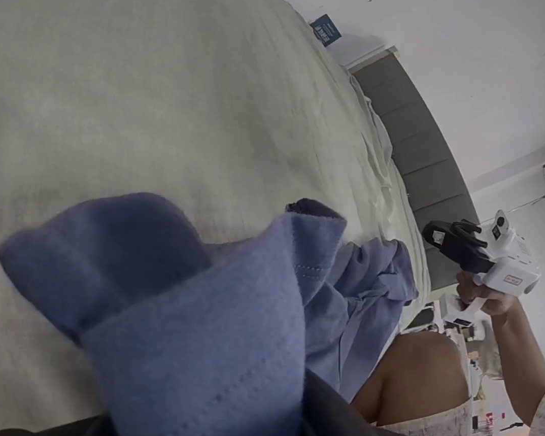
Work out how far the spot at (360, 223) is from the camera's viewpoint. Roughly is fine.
45 cm.
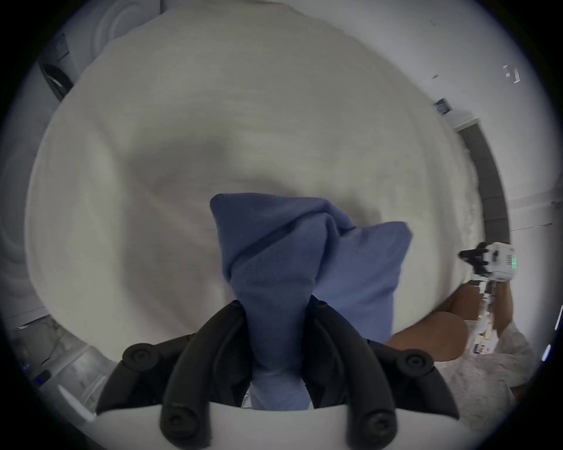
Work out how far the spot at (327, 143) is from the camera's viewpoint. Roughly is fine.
20 cm.
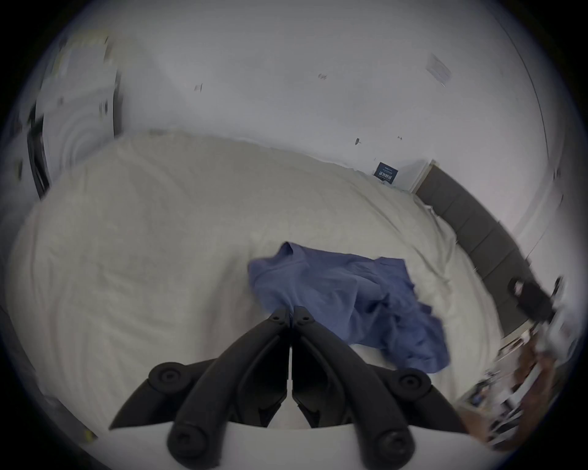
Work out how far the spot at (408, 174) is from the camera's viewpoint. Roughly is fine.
106 cm.
